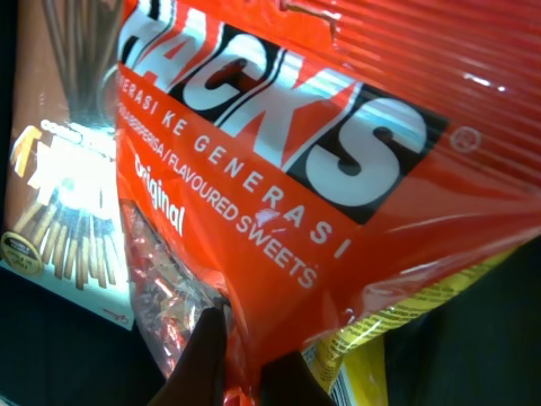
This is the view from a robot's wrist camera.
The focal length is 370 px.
Pick the farther one: the surface at [315, 87] or the surface at [58, 205].
a: the surface at [58, 205]
b: the surface at [315, 87]
a

Depth order question: does the surface at [210, 332] come after the surface at [7, 123] going away from the camera?
a: No
b: Yes
a

depth from camera for the surface at [33, 29]
a: 4.4cm
b: 21.1cm
c: 12.5cm
d: 7.4cm
c

